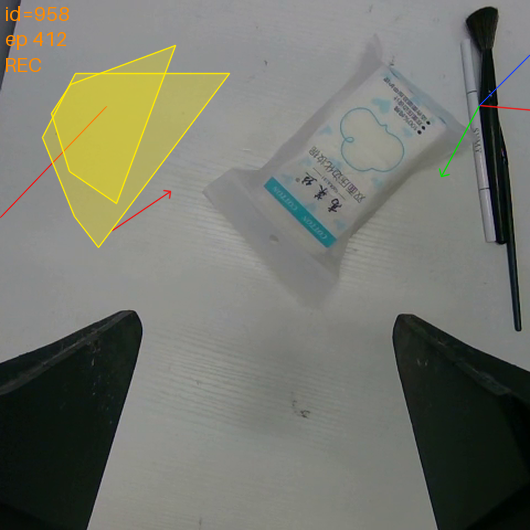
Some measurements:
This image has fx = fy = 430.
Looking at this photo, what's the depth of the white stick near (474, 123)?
32.2 centimeters or so.
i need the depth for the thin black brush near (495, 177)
Maybe 31.9 centimeters.
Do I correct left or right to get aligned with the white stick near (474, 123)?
Looks like right.
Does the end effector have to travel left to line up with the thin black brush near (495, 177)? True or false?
false
